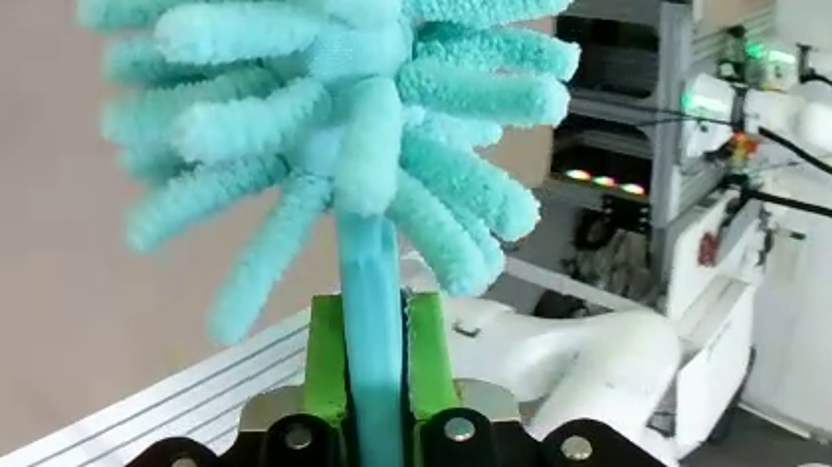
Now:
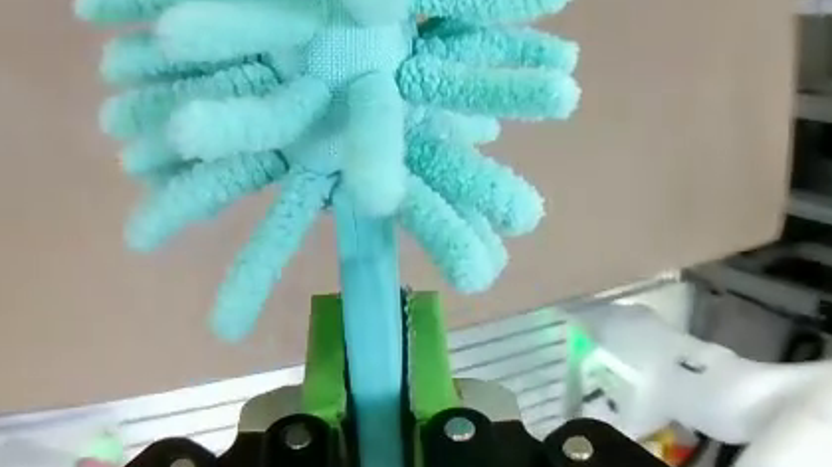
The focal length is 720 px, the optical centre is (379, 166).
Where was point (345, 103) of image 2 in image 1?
moved
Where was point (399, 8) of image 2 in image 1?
moved
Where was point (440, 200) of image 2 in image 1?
moved
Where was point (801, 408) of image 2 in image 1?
[592, 369]
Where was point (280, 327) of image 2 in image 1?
[12, 409]
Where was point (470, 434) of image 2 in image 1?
on the gripper
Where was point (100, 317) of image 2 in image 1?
out of view
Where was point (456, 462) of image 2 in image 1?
on the gripper
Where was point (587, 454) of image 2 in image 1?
on the gripper
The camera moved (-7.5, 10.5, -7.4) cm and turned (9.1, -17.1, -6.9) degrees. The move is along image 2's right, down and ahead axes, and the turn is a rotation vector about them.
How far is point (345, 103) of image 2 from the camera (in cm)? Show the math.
Same point in image 1: it moved, so can't triangulate
Estimated depth ≈ 10.3 cm
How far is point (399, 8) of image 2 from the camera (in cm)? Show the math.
Same point in image 1: it moved, so can't triangulate
Estimated depth ≈ 9.9 cm
